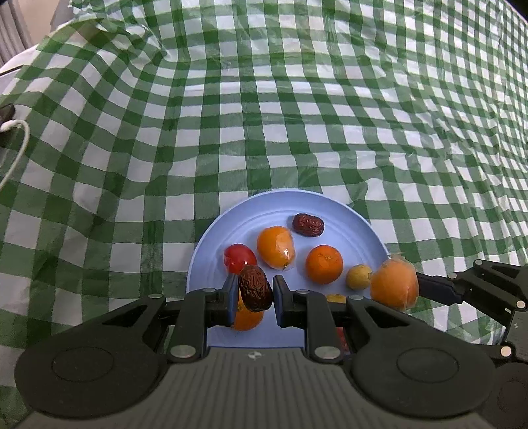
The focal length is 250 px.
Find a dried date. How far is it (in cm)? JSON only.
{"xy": [309, 225], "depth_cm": 24.6}
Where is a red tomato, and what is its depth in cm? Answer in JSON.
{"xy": [239, 255], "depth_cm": 21.9}
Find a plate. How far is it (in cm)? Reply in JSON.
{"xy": [347, 231], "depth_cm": 25.0}
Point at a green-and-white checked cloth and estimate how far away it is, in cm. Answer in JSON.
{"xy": [162, 112], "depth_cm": 33.4}
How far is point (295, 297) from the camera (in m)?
0.109
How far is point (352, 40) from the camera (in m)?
0.383
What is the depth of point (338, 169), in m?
0.305
